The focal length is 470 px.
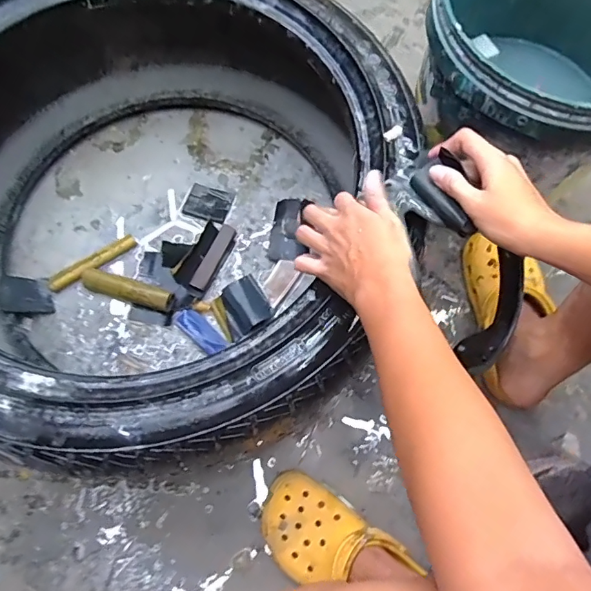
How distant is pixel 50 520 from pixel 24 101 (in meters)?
0.66

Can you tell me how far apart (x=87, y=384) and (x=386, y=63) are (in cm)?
49.0

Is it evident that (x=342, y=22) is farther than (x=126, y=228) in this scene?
No

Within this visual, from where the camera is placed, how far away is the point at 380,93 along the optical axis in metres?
0.55

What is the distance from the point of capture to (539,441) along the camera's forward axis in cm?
65.3

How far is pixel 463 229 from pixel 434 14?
0.869 feet

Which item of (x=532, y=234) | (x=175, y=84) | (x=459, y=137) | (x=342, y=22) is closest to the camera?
(x=532, y=234)

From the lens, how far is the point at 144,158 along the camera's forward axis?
0.82 metres

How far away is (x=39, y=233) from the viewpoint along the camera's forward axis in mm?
764

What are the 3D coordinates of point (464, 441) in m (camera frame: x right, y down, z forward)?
(0.095, 0.082, 0.266)

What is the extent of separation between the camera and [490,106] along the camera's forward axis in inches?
19.75

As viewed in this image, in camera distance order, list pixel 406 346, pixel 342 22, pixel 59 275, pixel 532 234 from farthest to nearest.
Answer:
1. pixel 59 275
2. pixel 342 22
3. pixel 532 234
4. pixel 406 346

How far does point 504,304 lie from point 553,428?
22.9 centimetres

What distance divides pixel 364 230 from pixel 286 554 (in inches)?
16.32

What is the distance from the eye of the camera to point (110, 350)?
703 mm

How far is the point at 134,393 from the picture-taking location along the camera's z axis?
1.435ft

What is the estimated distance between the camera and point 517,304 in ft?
1.85

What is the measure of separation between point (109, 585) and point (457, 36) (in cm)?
75.6

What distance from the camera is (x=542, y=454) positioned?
2.095 feet

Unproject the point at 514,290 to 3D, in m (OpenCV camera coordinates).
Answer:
(0.263, -0.007, 0.569)

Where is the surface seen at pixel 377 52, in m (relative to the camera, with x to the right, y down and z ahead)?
(0.099, -0.295, 0.575)

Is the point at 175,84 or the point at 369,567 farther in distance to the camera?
the point at 175,84

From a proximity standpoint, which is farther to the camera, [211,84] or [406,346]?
[211,84]
